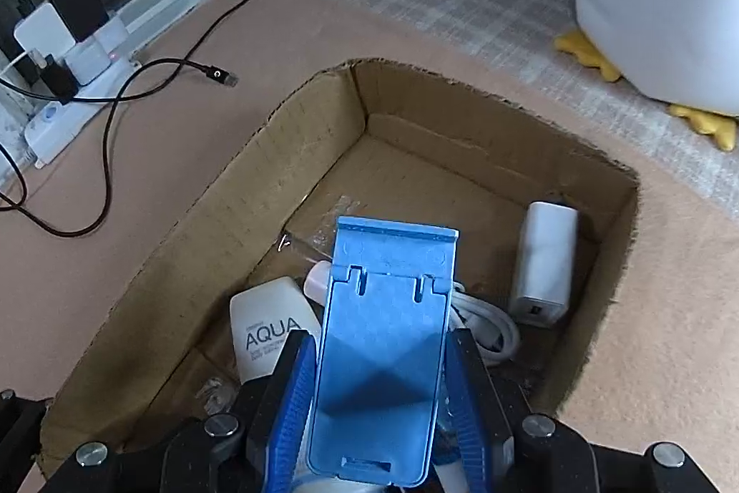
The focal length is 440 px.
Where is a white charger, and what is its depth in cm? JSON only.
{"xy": [541, 285], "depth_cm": 17.0}
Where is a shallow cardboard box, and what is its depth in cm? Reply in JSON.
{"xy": [378, 139], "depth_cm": 26.5}
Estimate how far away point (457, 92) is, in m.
0.203
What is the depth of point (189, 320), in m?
0.209
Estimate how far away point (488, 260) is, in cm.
21.8
